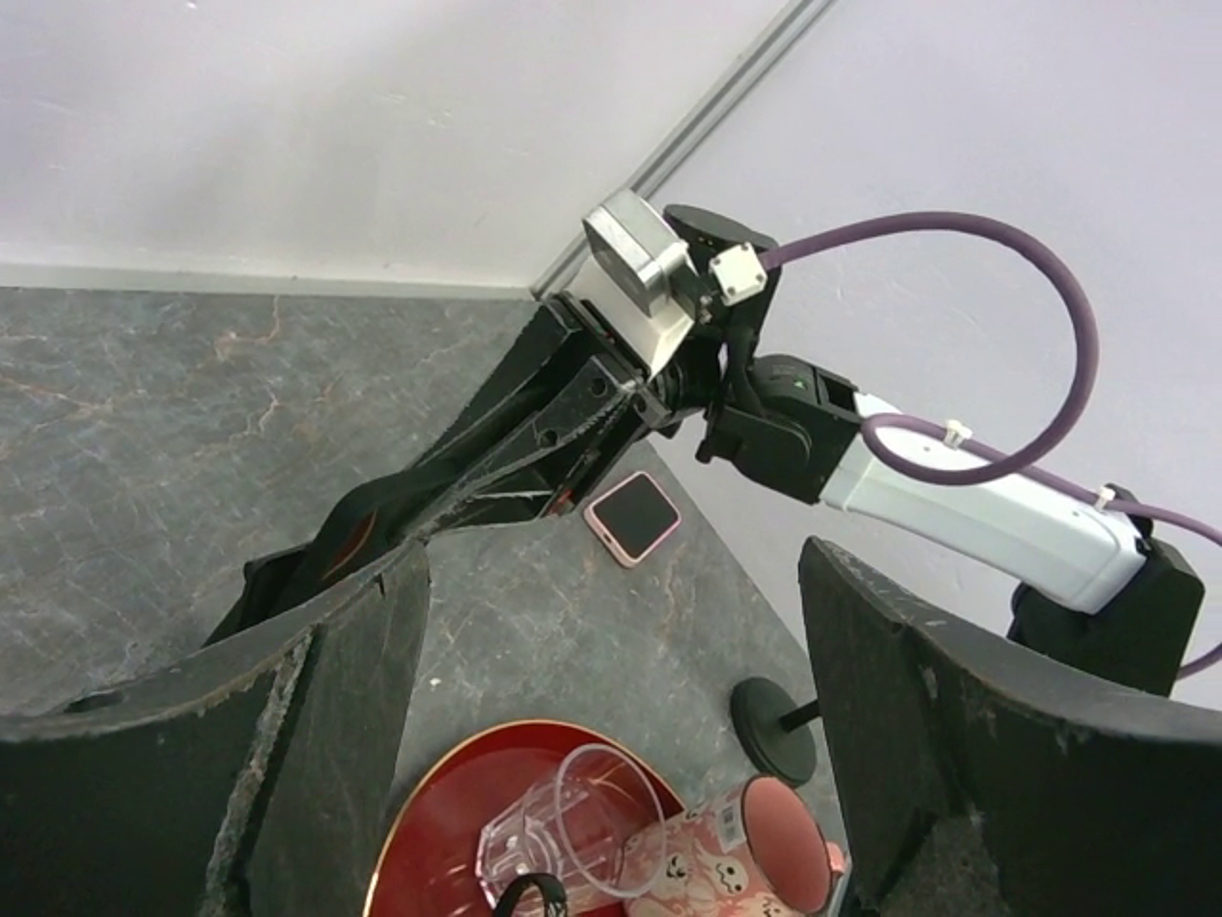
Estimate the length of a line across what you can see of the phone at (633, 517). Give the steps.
Real size ≈ 7.7 cm
Edges: (611, 489), (656, 546)
Apparent size = √((656 − 611)² + (546 − 489)²) = 73 px
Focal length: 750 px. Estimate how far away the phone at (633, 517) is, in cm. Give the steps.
Depth = focal length × real size / apparent size = 750 × 7.7 / 73 = 79.1 cm
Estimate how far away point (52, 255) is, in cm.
50.4
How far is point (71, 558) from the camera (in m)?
0.394
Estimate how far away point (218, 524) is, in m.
0.467
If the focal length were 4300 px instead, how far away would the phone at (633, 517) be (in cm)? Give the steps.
Depth = focal length × real size / apparent size = 4300 × 7.7 / 73 = 453.6 cm
